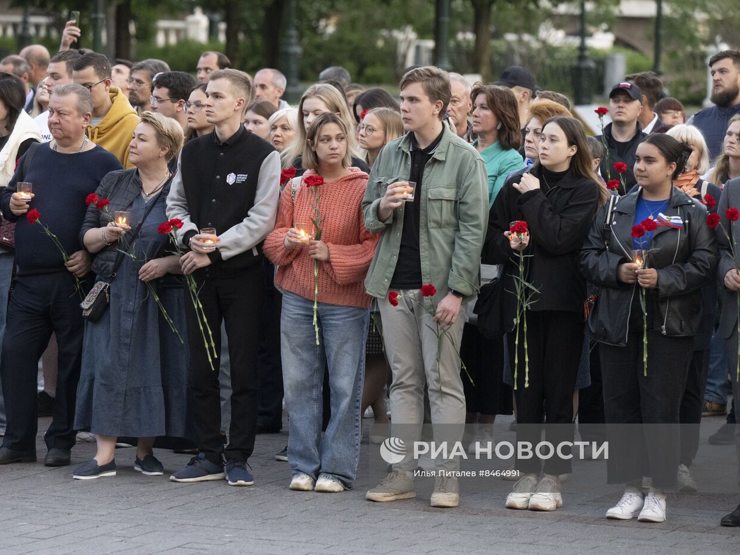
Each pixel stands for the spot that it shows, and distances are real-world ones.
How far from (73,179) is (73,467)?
1.78 m

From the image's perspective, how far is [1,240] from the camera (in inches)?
662

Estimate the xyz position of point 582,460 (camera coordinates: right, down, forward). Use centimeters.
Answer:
(138, 119, 1591)

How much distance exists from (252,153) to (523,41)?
61828 millimetres

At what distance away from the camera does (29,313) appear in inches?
592

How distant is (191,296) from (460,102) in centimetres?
383

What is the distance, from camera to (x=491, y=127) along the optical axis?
15.6 meters

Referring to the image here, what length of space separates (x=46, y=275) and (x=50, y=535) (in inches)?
130

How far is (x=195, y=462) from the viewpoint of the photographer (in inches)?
574

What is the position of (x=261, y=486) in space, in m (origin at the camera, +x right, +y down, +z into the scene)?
(-0.63, 1.22, 14.26)

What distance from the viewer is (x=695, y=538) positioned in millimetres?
12123

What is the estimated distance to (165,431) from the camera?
1482 cm

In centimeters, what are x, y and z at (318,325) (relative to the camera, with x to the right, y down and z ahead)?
(-30, 28, 1411)

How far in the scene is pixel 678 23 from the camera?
2959 inches

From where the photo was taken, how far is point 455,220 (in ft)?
44.0

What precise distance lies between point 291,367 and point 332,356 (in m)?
0.28

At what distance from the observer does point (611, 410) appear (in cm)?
1319

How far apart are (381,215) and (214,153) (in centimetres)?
146

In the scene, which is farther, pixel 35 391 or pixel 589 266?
pixel 35 391
